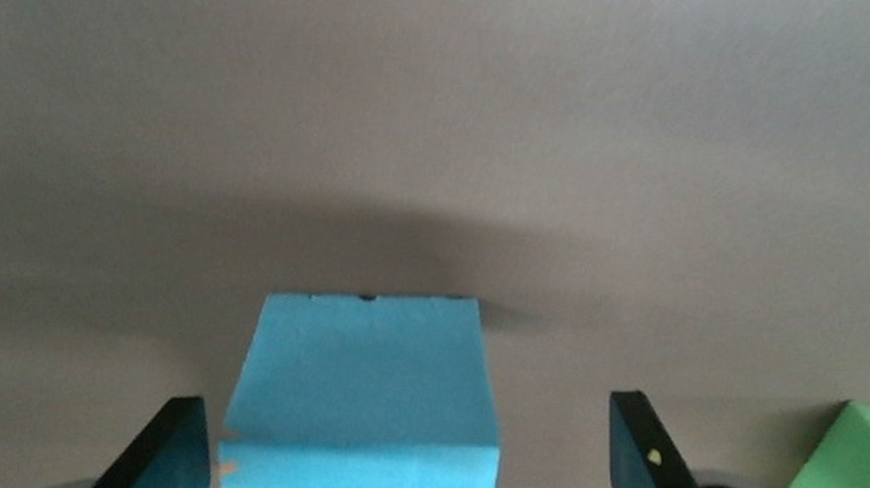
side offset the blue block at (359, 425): Left 11 mm
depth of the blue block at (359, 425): 154 mm
